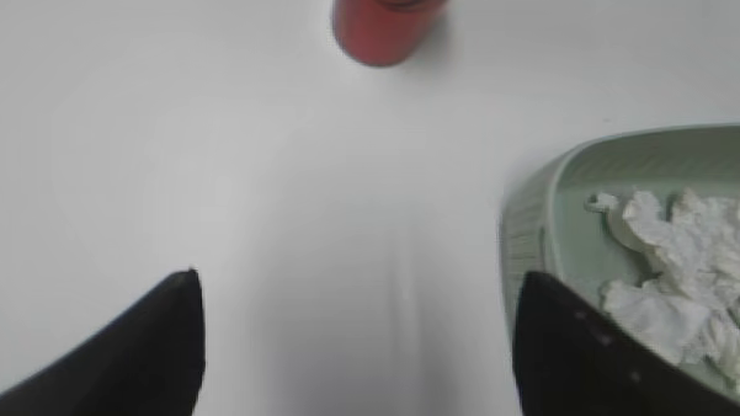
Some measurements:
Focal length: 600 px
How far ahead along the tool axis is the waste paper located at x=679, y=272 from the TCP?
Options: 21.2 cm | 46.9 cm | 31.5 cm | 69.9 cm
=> 21.2 cm
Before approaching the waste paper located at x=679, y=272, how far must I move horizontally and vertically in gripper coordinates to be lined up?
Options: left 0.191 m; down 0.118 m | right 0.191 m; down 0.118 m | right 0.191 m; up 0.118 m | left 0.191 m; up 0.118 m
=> right 0.191 m; down 0.118 m
